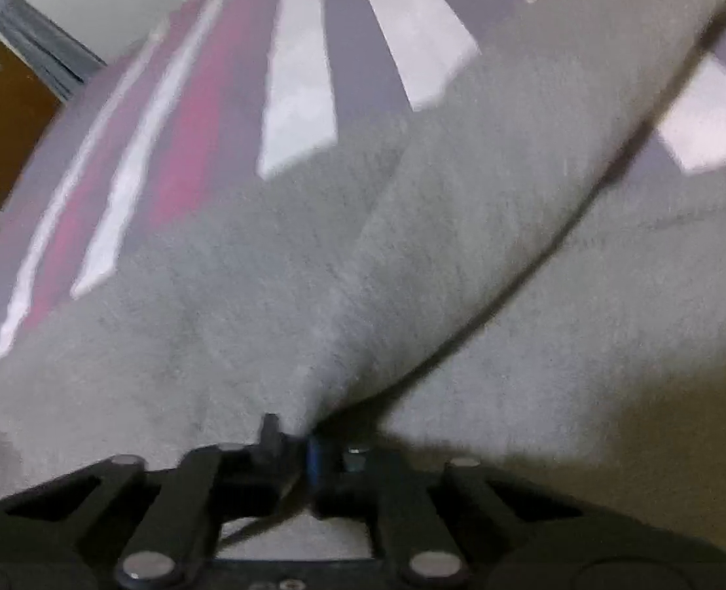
front-most of the spot at x=487, y=284, the spot at x=378, y=25: the spot at x=487, y=284
distance camera to the spot at x=605, y=154: 0.17 meters
the spot at x=378, y=25 ↔ the spot at x=649, y=223 distance: 0.31 meters
the spot at x=4, y=18/the spot at x=271, y=80 closer to camera: the spot at x=271, y=80
the spot at x=487, y=284 ↔ the spot at x=605, y=154 distance: 0.08 meters
nearest to cam (the spot at x=649, y=223|the spot at x=305, y=58): the spot at x=649, y=223
spatial distance the spot at x=271, y=80 to the spot at x=305, y=58: 0.04 meters
